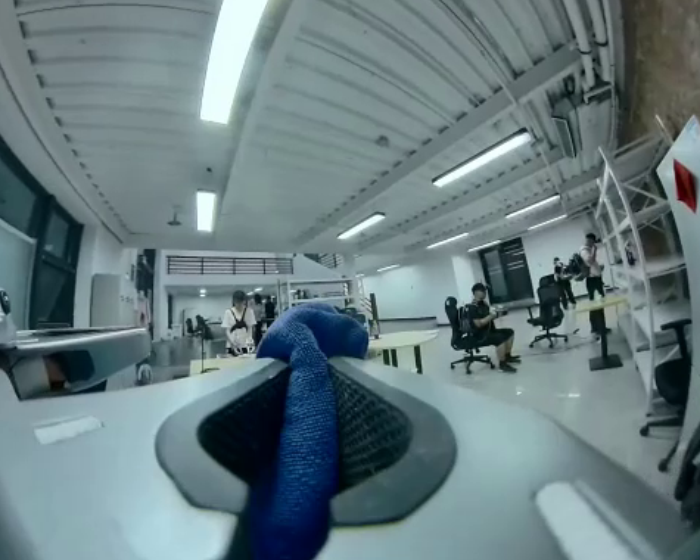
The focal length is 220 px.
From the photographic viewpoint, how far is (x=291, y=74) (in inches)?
43.11

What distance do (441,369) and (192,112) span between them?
13.941ft

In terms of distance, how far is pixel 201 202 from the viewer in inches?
74.82

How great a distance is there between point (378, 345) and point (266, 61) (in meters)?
2.662

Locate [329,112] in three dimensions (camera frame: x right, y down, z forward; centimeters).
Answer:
(-13.3, -138.5, 152.8)

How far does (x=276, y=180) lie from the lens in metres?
2.396

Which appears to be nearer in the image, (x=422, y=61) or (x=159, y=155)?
(x=422, y=61)

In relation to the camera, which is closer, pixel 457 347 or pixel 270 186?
pixel 270 186

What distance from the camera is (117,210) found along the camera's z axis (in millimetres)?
2041

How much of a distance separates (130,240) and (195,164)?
2671 millimetres

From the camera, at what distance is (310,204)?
3201 millimetres

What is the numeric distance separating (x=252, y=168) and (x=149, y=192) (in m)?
1.440

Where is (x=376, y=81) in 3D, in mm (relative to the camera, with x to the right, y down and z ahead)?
(256, -1468, 1290)

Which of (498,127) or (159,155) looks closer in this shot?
(159,155)

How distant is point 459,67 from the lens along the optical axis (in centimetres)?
118.4

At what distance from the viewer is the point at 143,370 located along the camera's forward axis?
2.641 m

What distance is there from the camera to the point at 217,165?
72.96 inches

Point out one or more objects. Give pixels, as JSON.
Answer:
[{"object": "cloth", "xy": [298, 447]}]
